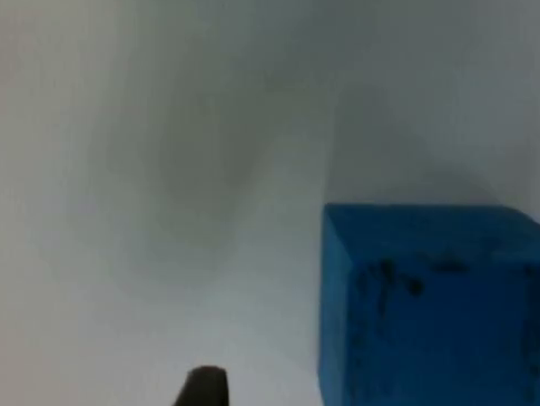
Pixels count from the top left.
The depth of pixel (401, 27) is 171 mm.
Between pixel (217, 211) and pixel (386, 237), the object deeper in the scene is pixel (217, 211).
Between pixel (305, 315) and the block @ (444, 340), the nearer to the camera turns out to be the block @ (444, 340).
